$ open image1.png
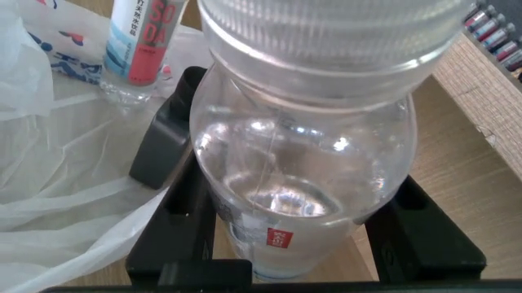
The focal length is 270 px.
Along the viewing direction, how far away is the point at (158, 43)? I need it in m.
Looking through the camera, the point at (158, 43) is about 0.268 meters away.
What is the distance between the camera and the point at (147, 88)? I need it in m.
Seen from the camera, the point at (147, 88) lies at a depth of 0.310 meters.
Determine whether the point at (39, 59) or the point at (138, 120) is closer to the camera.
Looking at the point at (39, 59) and the point at (138, 120), the camera sits closer to the point at (39, 59).
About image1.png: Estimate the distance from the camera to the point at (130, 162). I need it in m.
Measured from the camera, the point at (130, 162) is 0.285 meters away.
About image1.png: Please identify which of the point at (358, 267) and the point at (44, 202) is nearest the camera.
Of the point at (358, 267) and the point at (44, 202), the lower depth value goes to the point at (44, 202).
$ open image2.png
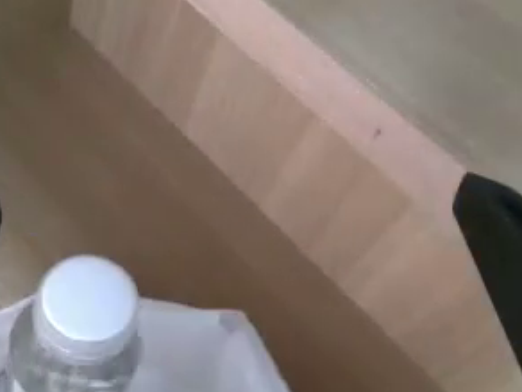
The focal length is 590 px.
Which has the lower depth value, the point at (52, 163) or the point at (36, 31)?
Checking the point at (52, 163) against the point at (36, 31), the one with less depth is the point at (52, 163).
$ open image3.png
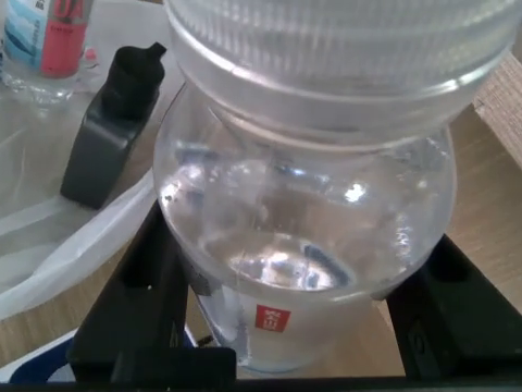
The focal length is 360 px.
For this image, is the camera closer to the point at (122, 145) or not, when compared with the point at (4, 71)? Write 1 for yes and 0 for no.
1
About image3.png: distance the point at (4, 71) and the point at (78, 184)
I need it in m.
The 3D distance between the point at (4, 71) and the point at (78, 184) comes to 0.120 meters.
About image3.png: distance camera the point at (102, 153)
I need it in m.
The range from the camera to the point at (102, 153) is 0.254 meters.
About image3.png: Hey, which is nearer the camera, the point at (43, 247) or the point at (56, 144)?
Comparing the point at (43, 247) with the point at (56, 144), the nearer to the camera is the point at (43, 247).
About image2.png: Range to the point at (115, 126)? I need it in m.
From where the picture was taken, the point at (115, 126) is about 0.517 meters away.
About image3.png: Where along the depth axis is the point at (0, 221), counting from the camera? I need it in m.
Relative to the camera, the point at (0, 221) sits at a depth of 0.250 meters.
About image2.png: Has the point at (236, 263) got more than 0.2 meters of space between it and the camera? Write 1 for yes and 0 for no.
1
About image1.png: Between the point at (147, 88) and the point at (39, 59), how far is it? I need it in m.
The straight-line distance between the point at (39, 59) and the point at (147, 88) is 0.139 meters.
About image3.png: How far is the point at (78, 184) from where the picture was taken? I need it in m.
By my estimate, the point at (78, 184) is 0.278 meters from the camera.
